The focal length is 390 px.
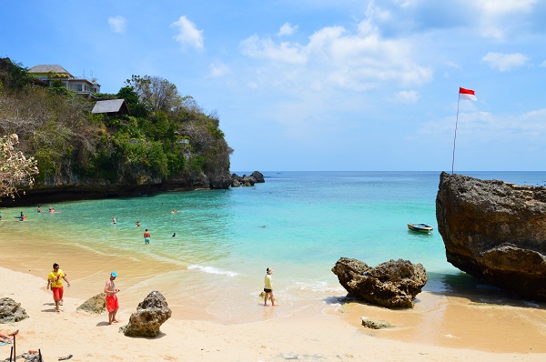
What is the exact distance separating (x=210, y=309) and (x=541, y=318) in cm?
918

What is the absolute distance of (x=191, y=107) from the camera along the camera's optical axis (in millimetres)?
63625

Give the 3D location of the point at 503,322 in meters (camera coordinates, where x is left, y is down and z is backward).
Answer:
(-6.15, 3.77, -10.45)

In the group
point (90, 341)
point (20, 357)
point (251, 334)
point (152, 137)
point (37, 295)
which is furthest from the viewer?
point (152, 137)

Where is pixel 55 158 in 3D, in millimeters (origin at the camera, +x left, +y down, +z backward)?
(20807, -2137, -37562)

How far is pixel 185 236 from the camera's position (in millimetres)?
23688

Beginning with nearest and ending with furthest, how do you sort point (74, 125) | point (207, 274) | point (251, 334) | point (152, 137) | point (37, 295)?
1. point (251, 334)
2. point (37, 295)
3. point (207, 274)
4. point (74, 125)
5. point (152, 137)

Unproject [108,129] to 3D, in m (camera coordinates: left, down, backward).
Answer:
(20.59, -6.45, -49.12)

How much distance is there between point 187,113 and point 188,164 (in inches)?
375

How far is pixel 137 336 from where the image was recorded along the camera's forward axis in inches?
333

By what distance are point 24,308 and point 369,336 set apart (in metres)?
8.58

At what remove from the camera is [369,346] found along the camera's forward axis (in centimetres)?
876

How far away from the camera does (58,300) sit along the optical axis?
401 inches

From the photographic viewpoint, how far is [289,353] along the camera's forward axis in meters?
8.21

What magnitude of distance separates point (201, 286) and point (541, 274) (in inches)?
417

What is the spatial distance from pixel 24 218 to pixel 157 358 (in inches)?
1044

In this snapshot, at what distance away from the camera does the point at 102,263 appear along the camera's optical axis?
16.6m

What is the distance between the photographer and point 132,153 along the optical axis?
4612cm

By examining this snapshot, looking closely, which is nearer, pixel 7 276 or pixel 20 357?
pixel 20 357

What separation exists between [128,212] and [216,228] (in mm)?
11742

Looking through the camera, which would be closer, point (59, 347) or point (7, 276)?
point (59, 347)

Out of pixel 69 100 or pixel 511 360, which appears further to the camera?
pixel 69 100

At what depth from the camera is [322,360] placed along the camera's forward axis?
25.7 feet
